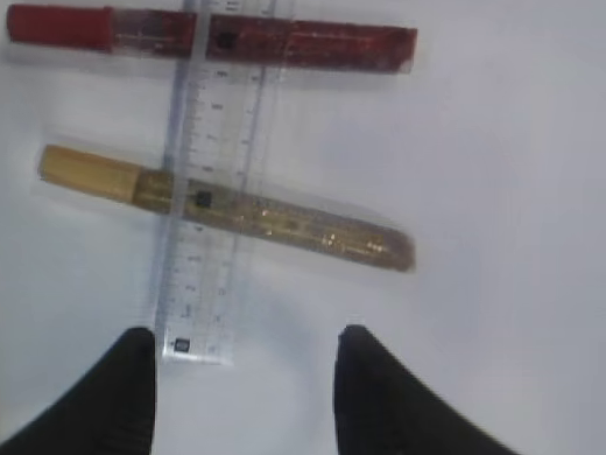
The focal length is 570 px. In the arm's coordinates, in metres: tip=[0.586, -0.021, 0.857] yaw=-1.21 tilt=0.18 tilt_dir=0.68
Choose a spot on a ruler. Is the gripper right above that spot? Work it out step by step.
Ruler: pixel (218, 163)
Where the gripper would land: (256, 255)
Error right in the picture ≈ -0.014 m
Error up in the picture ≈ 0.033 m
Picture right, in the arm's axes = (cos(yaw), sin(yaw)) = (cos(-1.21), sin(-1.21)) = (0.353, -0.936)
Picture up, in the arm's axes = (-sin(yaw), cos(yaw)) = (0.936, 0.353)
Move = error right * picture right + error up * picture up = -0.014 * (0.353, -0.936) + 0.033 * (0.936, 0.353) = (0.026, 0.025) m
Target = tip + move = (0.586, -0.021) + (0.026, 0.025) = (0.612, 0.004) m
Distance to move = sqrt(0.026^2 + 0.025^2) = 0.036 m
Lined up (within 0.02 m)? 0.036 >= 0.02, so no
